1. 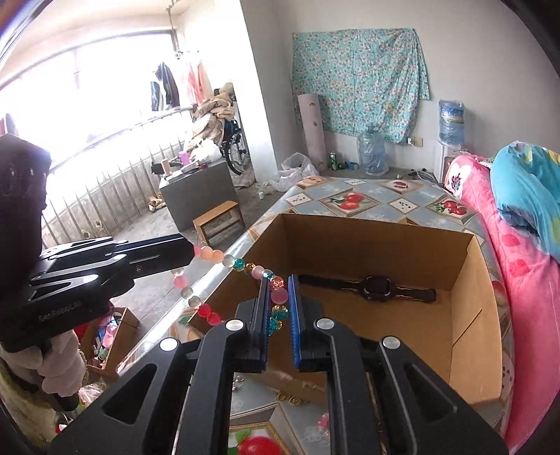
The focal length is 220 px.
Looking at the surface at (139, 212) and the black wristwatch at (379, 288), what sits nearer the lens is the black wristwatch at (379, 288).
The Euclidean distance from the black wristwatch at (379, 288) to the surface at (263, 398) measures twenty-three centimetres.
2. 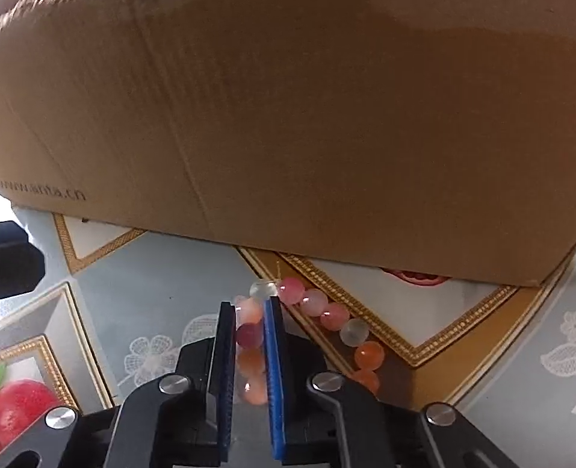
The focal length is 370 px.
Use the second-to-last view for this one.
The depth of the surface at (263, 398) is twenty-one centimetres.
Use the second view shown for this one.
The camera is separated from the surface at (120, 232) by seventeen centimetres.
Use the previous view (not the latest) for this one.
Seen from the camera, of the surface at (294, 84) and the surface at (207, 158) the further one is the surface at (294, 84).
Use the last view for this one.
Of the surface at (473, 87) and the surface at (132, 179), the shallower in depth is the surface at (473, 87).
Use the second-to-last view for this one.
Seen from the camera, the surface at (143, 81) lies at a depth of one hundred sixty-eight centimetres.
